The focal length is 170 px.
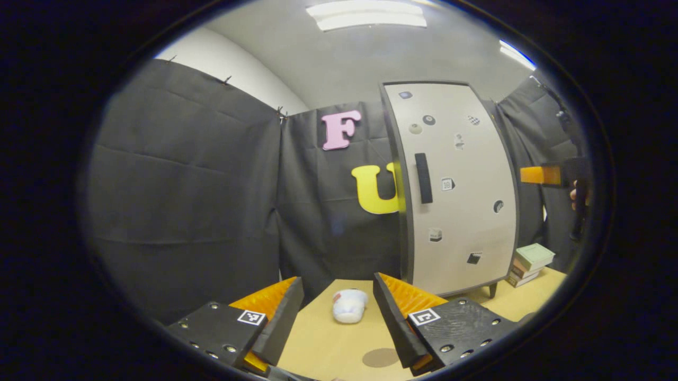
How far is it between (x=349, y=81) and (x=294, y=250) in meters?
2.869

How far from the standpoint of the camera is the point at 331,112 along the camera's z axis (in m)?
1.263

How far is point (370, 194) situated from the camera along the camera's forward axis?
3.236 feet

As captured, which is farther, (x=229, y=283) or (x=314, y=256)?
(x=314, y=256)

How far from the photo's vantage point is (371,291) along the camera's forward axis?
73.8cm

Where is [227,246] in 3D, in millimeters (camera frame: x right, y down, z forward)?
(-592, 327, 730)

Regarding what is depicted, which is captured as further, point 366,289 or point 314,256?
point 314,256

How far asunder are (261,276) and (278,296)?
1006 mm

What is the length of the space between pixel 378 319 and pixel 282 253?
827 millimetres

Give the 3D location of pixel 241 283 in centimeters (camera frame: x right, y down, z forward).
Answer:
(-55.1, 58.5, 72.4)

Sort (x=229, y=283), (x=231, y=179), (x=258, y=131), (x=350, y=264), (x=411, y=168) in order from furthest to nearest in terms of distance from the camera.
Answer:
(x=258, y=131) → (x=350, y=264) → (x=231, y=179) → (x=229, y=283) → (x=411, y=168)

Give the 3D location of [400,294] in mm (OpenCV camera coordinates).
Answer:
(49, 90, 103)

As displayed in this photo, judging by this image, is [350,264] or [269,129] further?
[269,129]

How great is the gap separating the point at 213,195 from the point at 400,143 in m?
0.898

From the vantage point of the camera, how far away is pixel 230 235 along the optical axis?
2.519 feet

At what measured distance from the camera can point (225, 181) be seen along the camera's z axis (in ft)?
2.653

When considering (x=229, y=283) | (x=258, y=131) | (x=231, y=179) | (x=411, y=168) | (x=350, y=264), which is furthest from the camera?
(x=258, y=131)

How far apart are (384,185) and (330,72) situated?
7.836 ft

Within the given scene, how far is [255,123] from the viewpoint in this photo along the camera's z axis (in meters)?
1.064

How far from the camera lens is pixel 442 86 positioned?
1.428ft

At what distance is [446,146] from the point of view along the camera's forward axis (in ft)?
1.412

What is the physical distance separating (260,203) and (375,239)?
2.517 ft

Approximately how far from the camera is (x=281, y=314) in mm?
82
